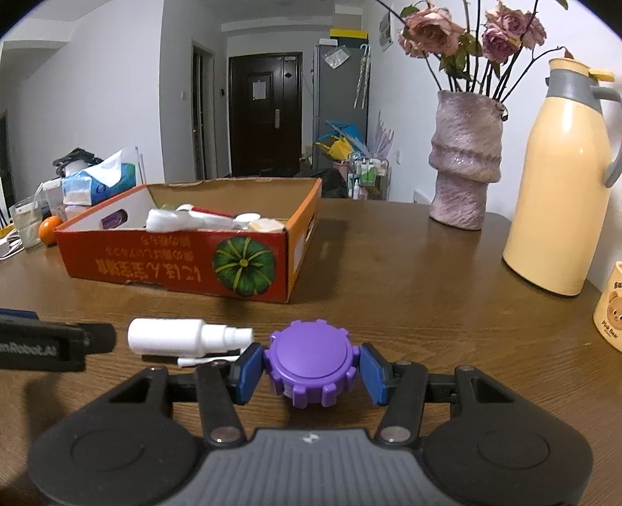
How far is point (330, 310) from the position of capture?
0.846 ft

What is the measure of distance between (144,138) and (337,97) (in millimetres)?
1940

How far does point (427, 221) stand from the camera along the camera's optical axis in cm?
48.5

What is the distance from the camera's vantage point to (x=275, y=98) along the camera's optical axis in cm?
386.4

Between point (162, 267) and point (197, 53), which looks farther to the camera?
point (197, 53)

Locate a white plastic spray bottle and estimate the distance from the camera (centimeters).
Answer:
(183, 337), 18.4 centimeters

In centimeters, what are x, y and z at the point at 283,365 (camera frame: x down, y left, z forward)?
(3.9, 1.3, 12.9)

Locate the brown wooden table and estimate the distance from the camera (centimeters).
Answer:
[408, 280], 30.4 centimeters

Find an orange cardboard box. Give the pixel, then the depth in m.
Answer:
(175, 269), 0.258 m

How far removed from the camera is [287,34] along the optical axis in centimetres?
325.9

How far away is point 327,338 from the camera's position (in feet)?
0.47

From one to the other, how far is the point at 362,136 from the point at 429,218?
8.343ft

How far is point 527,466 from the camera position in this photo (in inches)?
1.42

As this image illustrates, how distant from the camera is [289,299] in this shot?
0.27 meters

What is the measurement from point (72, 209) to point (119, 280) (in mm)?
285

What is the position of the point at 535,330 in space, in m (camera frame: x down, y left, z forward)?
(0.049, -0.225, 0.225)

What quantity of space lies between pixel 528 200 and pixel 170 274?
16.98 inches

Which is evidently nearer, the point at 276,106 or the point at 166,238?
the point at 166,238

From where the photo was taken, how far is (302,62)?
3544mm

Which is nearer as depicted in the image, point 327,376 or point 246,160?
point 327,376
